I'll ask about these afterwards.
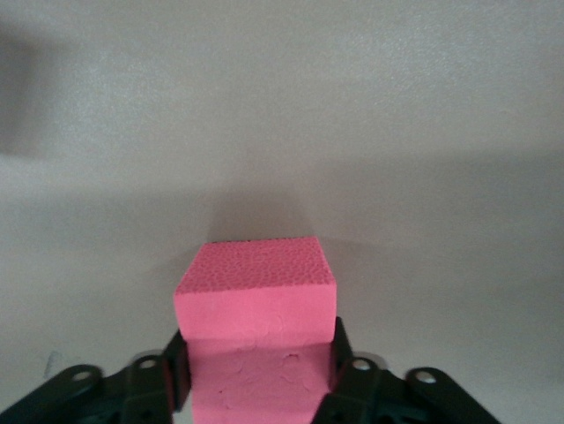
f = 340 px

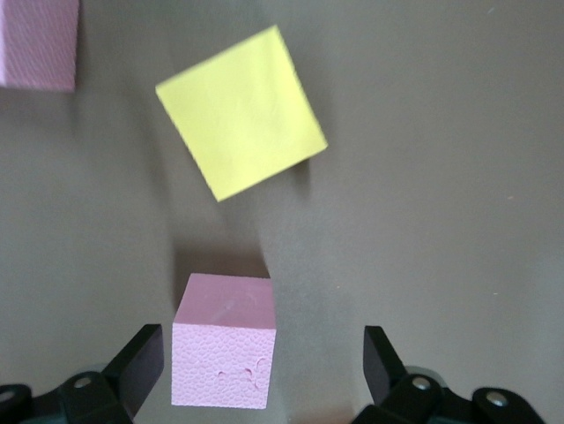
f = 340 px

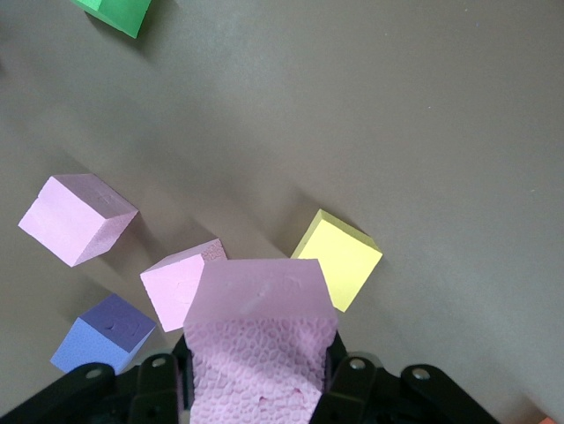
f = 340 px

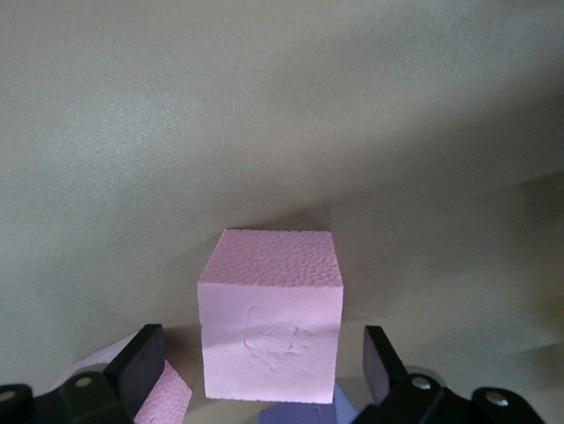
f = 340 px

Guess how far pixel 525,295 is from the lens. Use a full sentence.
Seen from the camera, pixel 525,295 lies at a depth of 0.203 meters.
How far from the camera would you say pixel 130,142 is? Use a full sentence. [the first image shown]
The camera depth at pixel 130,142 is 0.168 meters.
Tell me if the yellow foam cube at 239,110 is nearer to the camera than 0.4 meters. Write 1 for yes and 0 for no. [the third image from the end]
1
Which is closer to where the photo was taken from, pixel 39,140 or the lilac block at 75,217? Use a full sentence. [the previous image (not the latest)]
Between pixel 39,140 and the lilac block at 75,217, the one more in the foreground is the lilac block at 75,217.
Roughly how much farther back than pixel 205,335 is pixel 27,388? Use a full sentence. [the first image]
The distance from the camera to pixel 27,388 exceeds that to pixel 205,335 by 0.070 meters.
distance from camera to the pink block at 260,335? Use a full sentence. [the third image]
Seen from the camera, the pink block at 260,335 lies at a depth of 0.124 meters.
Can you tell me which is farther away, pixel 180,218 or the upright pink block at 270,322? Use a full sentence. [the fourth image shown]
For pixel 180,218 versus the upright pink block at 270,322, the deeper object is pixel 180,218.
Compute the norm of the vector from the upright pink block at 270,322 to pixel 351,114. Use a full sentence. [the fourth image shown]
The real-world distance between the upright pink block at 270,322 and pixel 351,114 is approximately 0.108 meters.
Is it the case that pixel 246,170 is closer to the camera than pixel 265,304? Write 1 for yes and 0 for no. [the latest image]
0
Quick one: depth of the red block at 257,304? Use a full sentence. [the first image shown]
The distance between the lens and the red block at 257,304 is 0.128 meters.
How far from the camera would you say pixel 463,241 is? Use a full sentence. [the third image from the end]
Along the camera's viewing axis, pixel 463,241 is 0.264 meters out.
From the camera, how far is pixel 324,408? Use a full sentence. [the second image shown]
Pixel 324,408 sits 0.303 meters from the camera.
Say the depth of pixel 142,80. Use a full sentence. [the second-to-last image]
Looking through the camera, pixel 142,80 is about 0.342 meters away.
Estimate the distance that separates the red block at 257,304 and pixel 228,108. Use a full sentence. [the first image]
Going straight from the red block at 257,304 to pixel 228,108 covers 0.093 meters.
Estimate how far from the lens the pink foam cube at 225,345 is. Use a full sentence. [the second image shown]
The distance from the camera to the pink foam cube at 225,345 is 0.201 meters.
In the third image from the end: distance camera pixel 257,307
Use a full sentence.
The distance between the lens and pixel 257,307 is 0.220 meters.
